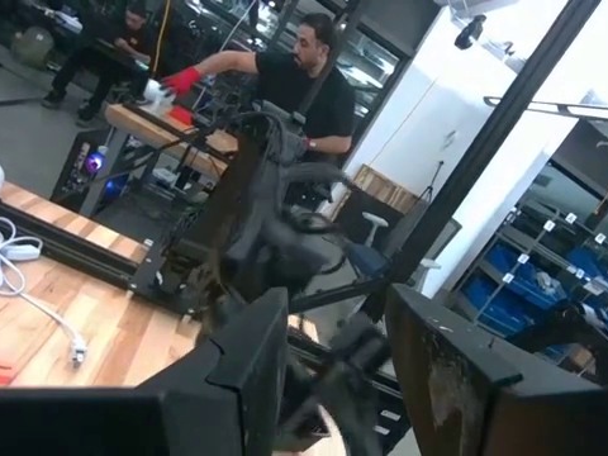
(1) please estimate depth for the surface at 604,50
Reply in plain English.
Solution: The depth of the surface at 604,50 is 3.06 metres.
(2) Let me know the depth of the surface at 27,153. Reply in plain English.
Solution: The camera sees the surface at 27,153 at a depth of 2.92 metres.
(3) what depth is the surface at 433,212 at
Reply in plain English.
Solution: The depth of the surface at 433,212 is 0.72 metres.
(4) The surface at 480,27 — depth? Reply in plain English.
Solution: The camera sees the surface at 480,27 at a depth of 4.32 metres.
(5) Which is at less depth: the surface at 233,266 or the surface at 428,342? Reply in plain English.
Solution: Of the surface at 233,266 and the surface at 428,342, the one in front from the camera's view is the surface at 428,342.
(6) Can you estimate how far the surface at 428,342 is from the surface at 478,117? Reply in plain English.
Solution: Going straight from the surface at 478,117 to the surface at 428,342 covers 5.18 metres.
